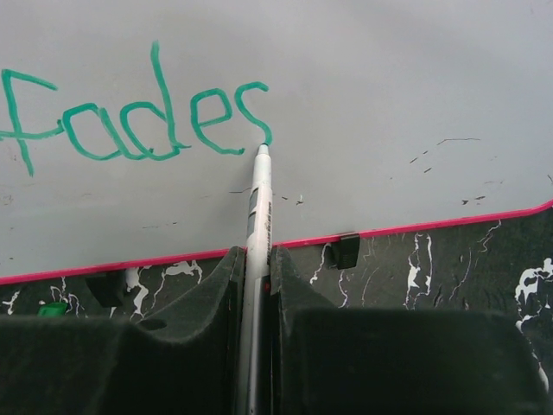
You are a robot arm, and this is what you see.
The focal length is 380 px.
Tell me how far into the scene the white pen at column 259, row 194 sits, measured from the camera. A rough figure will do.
16cm.
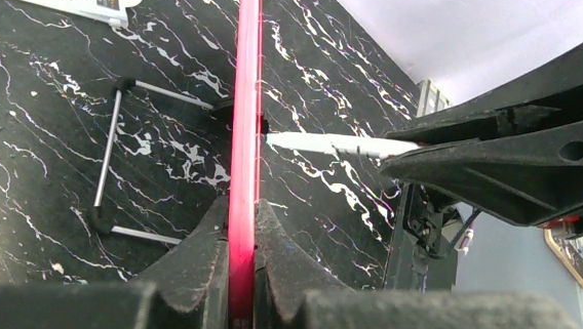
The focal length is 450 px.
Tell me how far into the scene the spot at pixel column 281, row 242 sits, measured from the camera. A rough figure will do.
10cm.
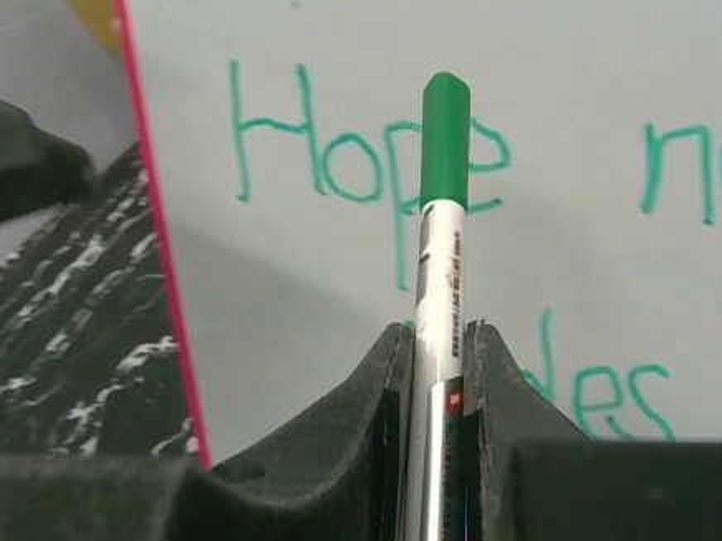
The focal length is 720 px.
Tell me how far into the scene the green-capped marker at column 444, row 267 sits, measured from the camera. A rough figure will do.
15cm.
